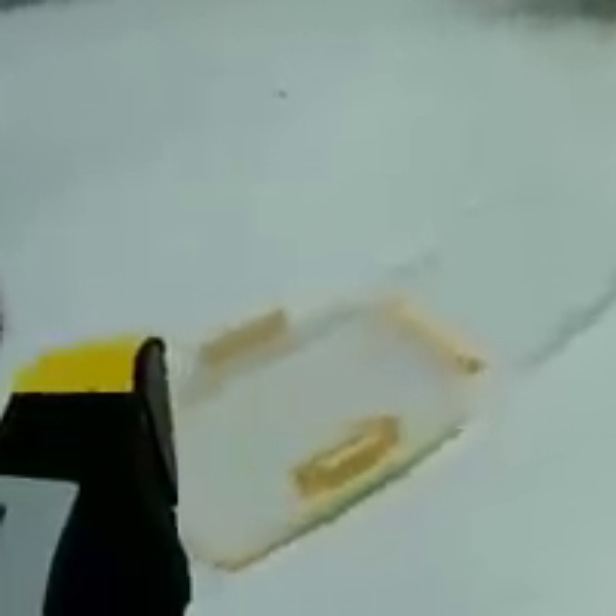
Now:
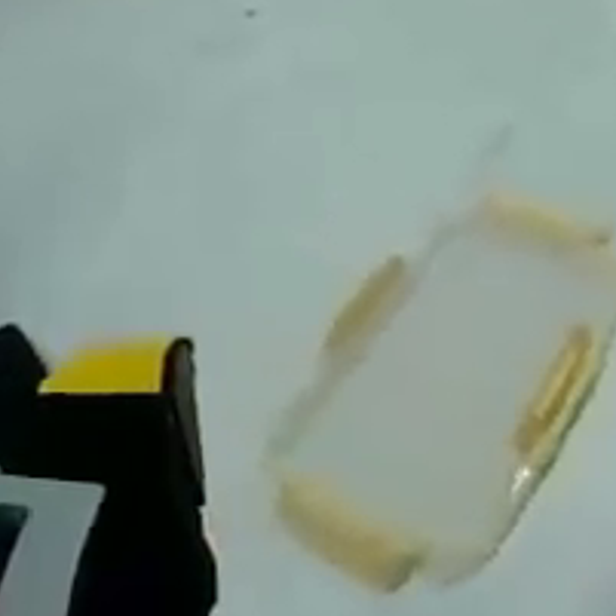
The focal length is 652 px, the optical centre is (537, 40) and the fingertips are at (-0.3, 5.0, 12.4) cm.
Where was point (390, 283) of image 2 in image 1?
[271, 332]
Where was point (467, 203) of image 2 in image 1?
[374, 296]
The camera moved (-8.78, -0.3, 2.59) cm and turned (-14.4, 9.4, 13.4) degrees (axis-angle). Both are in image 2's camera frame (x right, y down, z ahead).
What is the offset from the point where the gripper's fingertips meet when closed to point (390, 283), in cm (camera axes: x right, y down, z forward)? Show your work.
In image 1: (271, 332)
Lens distortion: too large to triangulate
Depth by eye: about 28.3 cm
Right of the camera: about -6.8 cm
Down from the camera: about 11.3 cm
Offset = (right, down, depth) - fingertips = (-6.8, 11.3, 28.3) - (-0.3, 5.0, 12.4) = (-6.5, 6.3, 15.9) cm
Between the fingers? no
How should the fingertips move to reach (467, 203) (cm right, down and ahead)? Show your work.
In image 1: (374, 296)
Lens distortion: significant, but it mostly cancels in the depth
Without the rotation = (374, 296) rotated by (14.4, -9.4, -13.4) degrees = (316, 171)
Disparity in x = 316 - 467 = -151 px
Pixels from centre = 316 - 537 = -221 px
Depth = (focal length * move right - pixels from centre * move ahead) / disparity = (652 * (-8.78) - (-221) * 2.59) / (-151) = (-5724.56 - (-572.39)) / (-151) = -5152.17 / (-151) = 34.1 cm
Right of the camera: about -3.8 cm
Down from the camera: about 8.8 cm
Offset = (right, down, depth) - fingertips = (-3.8, 8.8, 34.1) - (-0.3, 5.0, 12.4) = (-3.5, 3.8, 21.7) cm
Between the fingers? no
